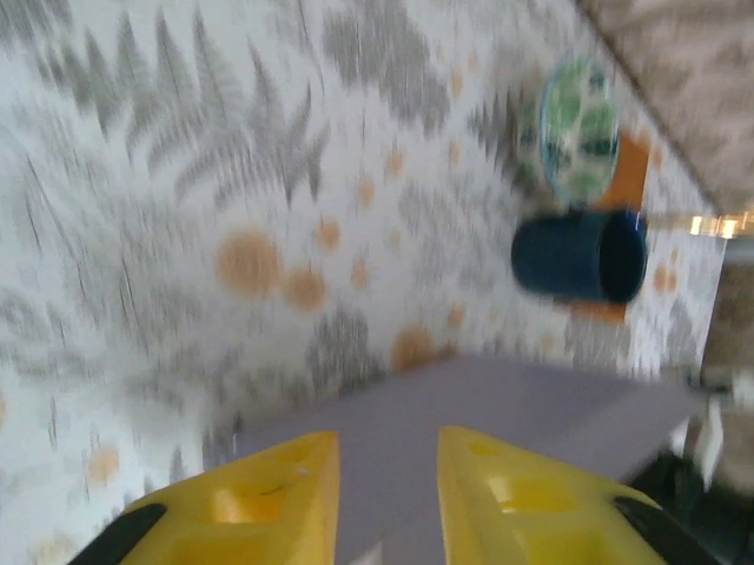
The up/down offset of the leaf-patterned bowl at pixel (567, 141) from the tool axis, in the tool frame, is 0.002 metres up.
Laterally, the dark blue mug at pixel (577, 256) lies away from the gripper tips by 0.156 metres to the right.
With respect to the gripper tips, the lateral displacement of the leaf-patterned bowl at pixel (567, 141) is 0.177 metres to the right.
The gripper's remaining advance to be level with the leaf-patterned bowl at pixel (567, 141) is 0.388 metres.
The distance between the lens and the dark blue mug at pixel (577, 256) is 0.368 metres.
